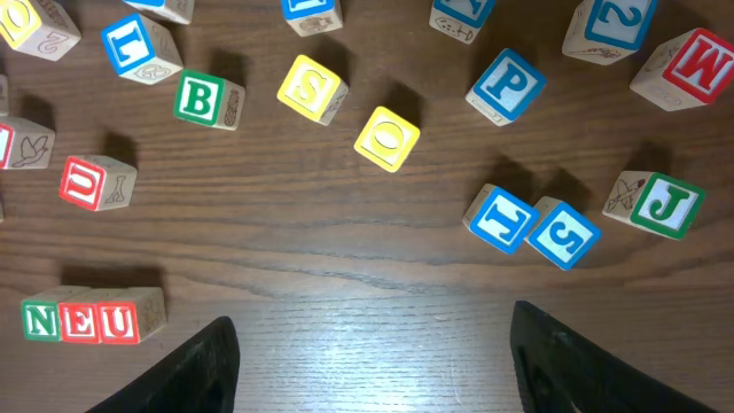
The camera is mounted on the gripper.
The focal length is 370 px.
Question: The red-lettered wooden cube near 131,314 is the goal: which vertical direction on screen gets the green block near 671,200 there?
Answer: down

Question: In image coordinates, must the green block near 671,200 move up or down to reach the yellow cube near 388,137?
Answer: up

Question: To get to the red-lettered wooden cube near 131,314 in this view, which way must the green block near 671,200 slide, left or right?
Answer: left

